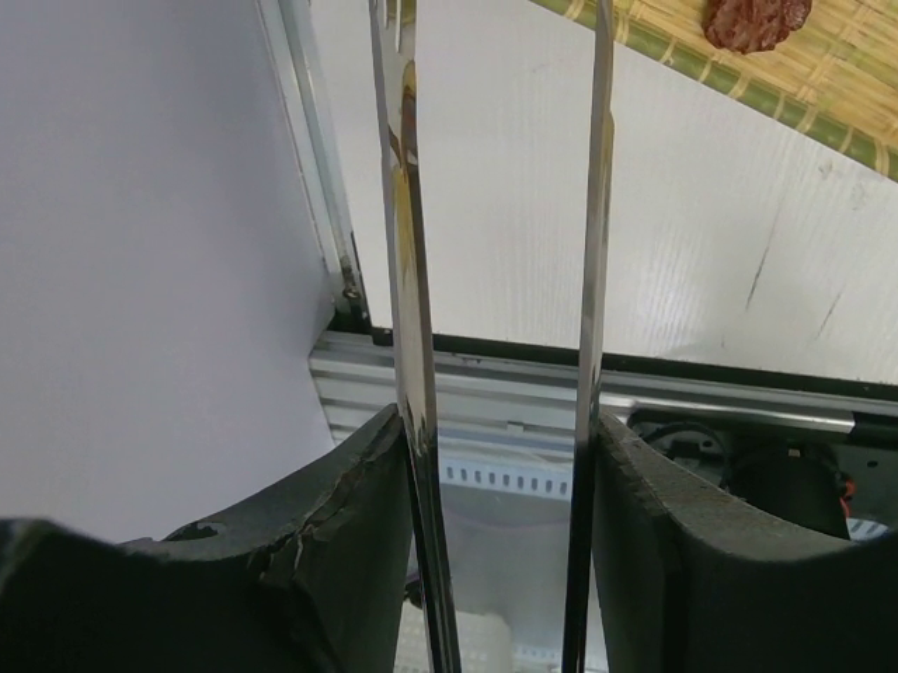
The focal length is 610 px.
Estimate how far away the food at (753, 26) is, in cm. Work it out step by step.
Physical size: about 3.1 cm
Opposite edges: (706, 26), (801, 26)
Size in the image = 801 - 706 = 95 px
Distance from the camera = focal length * physical size / size in the image = 610 * 3.1 / 95 = 19.9 cm
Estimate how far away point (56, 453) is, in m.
0.217
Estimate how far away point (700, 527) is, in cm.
7.2
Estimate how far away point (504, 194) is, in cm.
28.9
